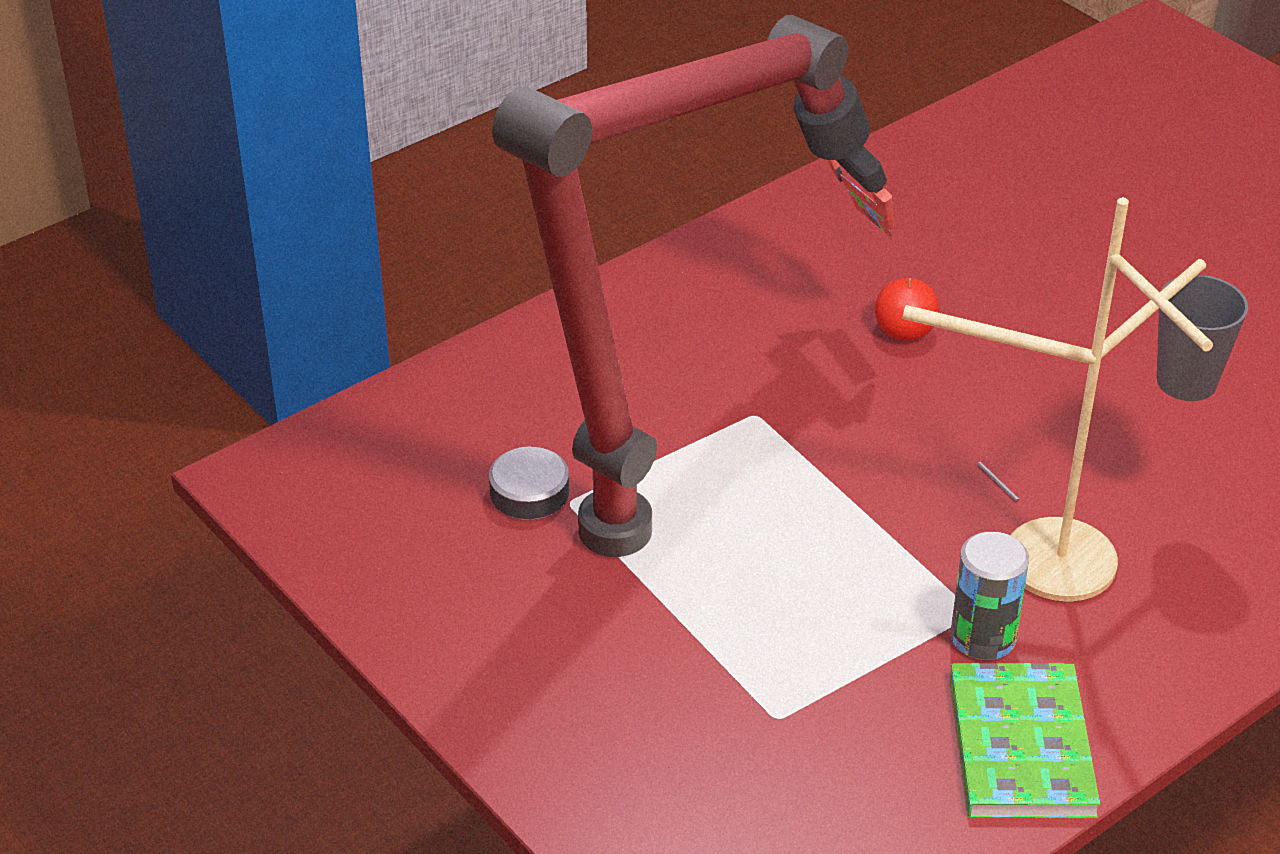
Input: What is the longest dimension of the can @ 989,595, in feet? Reply in plain English.
Output: That's around 0.4 ft.
Input: is the book thinner than 0.25 ft across
Reply YES or NO.
Output: NO
Input: The can @ 989,595 less wide than 0.09 ft? Reply YES or NO.
Output: NO
